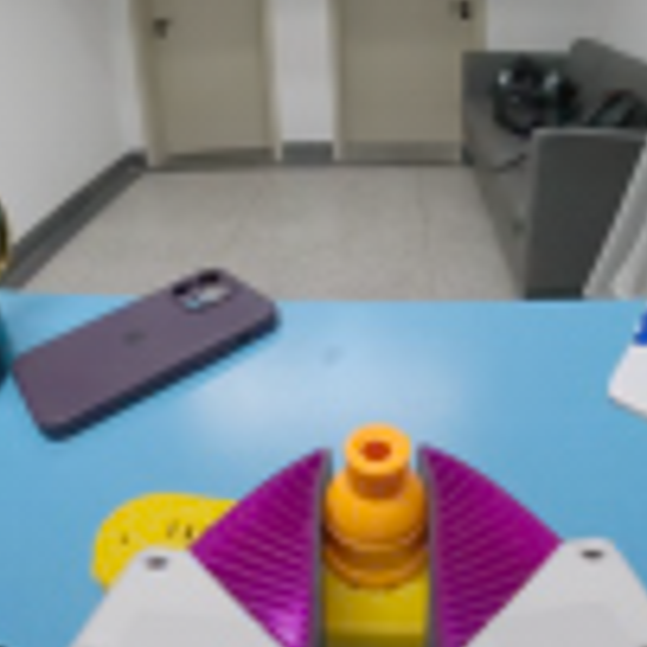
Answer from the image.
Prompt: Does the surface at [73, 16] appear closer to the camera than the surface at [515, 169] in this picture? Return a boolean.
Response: false

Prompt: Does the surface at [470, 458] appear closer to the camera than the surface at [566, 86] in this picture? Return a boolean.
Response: true

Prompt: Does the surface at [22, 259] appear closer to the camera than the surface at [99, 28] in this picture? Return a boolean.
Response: true

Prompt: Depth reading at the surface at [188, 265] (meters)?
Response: 2.32 m

